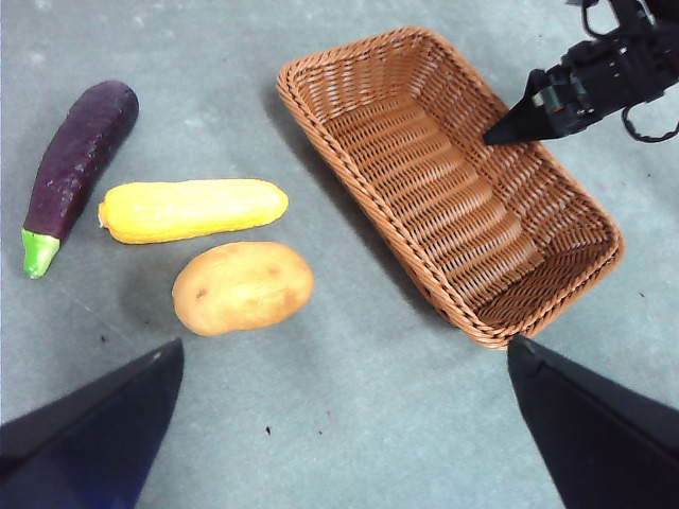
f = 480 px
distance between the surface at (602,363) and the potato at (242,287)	12.6 inches
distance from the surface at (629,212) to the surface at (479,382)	11.7 inches
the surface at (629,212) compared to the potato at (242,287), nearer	the potato at (242,287)
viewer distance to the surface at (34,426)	3.3 inches
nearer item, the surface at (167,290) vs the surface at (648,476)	the surface at (648,476)
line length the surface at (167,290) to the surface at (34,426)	10.7 inches
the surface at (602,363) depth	16.6 inches
